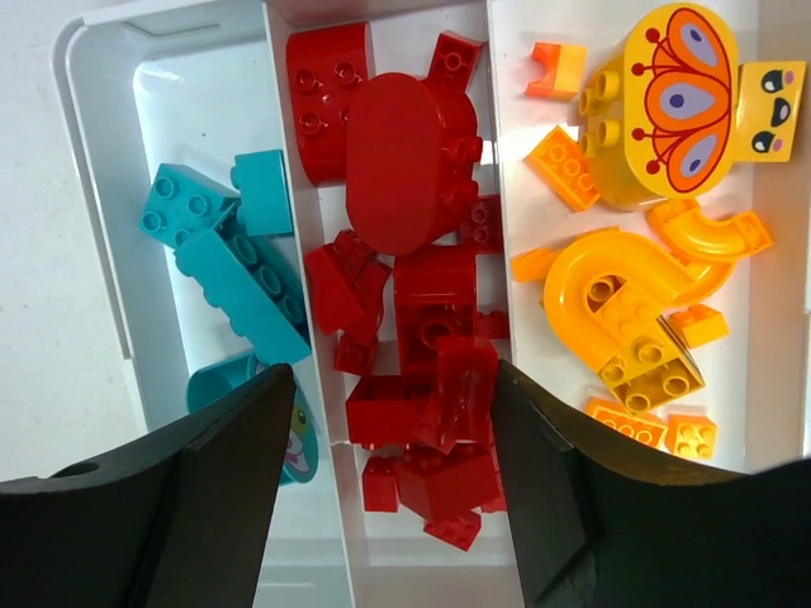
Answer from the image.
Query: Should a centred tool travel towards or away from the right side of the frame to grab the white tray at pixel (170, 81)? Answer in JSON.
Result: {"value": "away from"}
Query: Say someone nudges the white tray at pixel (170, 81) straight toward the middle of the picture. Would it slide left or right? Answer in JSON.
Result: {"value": "right"}
